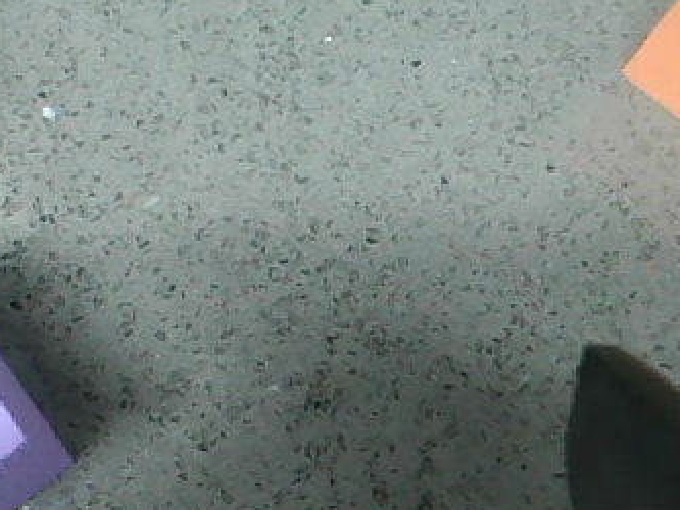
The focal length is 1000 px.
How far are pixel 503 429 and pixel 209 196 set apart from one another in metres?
0.099

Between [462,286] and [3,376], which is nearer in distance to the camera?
[3,376]

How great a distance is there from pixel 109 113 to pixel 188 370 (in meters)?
0.076

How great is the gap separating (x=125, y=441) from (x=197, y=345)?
0.098ft

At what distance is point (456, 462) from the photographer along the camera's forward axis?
265 mm

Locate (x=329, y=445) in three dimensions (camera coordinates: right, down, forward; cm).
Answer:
(-0.3, 4.8, 26.3)

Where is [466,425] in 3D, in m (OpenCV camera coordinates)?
(0.032, 0.043, 0.268)

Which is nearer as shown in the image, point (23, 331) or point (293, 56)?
point (23, 331)

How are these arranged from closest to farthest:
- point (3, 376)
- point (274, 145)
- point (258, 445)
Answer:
1. point (3, 376)
2. point (258, 445)
3. point (274, 145)

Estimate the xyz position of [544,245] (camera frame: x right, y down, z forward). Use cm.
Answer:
(5.6, -0.3, 28.3)

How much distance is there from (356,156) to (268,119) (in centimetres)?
2.7

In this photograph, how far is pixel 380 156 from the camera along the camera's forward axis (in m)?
0.285

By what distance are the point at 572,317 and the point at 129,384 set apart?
0.119m

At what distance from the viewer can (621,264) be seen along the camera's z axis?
0.283 m

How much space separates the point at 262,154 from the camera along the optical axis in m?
0.281

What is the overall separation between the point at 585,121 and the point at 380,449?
111 millimetres

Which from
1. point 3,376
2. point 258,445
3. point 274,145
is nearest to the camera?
point 3,376

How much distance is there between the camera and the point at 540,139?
0.291 meters

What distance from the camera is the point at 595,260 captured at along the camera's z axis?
0.283 meters

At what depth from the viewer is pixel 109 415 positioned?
0.850ft

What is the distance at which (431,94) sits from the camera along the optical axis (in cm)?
29.1

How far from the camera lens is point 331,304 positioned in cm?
27.2

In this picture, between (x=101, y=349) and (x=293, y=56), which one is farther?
(x=293, y=56)
